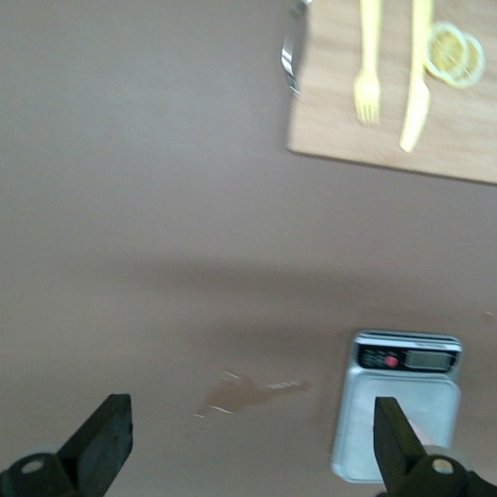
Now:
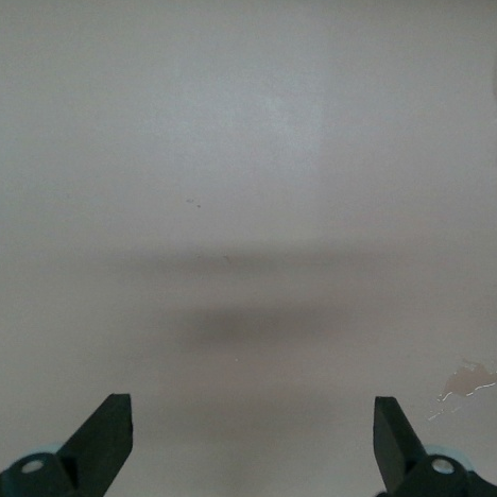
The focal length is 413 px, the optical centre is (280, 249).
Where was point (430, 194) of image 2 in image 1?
[192, 171]
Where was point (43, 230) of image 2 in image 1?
out of view
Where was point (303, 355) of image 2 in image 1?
[28, 344]
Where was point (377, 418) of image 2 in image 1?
on the gripper
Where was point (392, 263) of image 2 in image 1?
[142, 247]
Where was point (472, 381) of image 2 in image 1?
[236, 396]
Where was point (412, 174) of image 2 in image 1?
[171, 144]
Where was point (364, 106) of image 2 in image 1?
[115, 55]
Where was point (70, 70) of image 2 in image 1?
out of view
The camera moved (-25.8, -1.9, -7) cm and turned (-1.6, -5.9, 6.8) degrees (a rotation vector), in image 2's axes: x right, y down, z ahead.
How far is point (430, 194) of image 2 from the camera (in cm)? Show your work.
Same point in image 1: (192, 171)
Lens distortion: small
Corrected for the turn = (192, 171) rotated by (1.6, 5.9, -6.8) degrees = (226, 169)
Parallax in x = 226 - 430 = -204 px
Pixels from centre = 226 - 280 = -54 px
Depth = (focal length · move right - pixels from centre · move ahead) / parallax = (413 · (-25.8) - (-54) · (-7)) / (-204) = (-10655.4 - 378) / (-204) = -11033.4 / (-204) = 54.1 cm
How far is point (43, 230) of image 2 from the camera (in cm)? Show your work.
Same point in image 1: out of view, so can't triangulate
Depth ≈ 51.6 cm
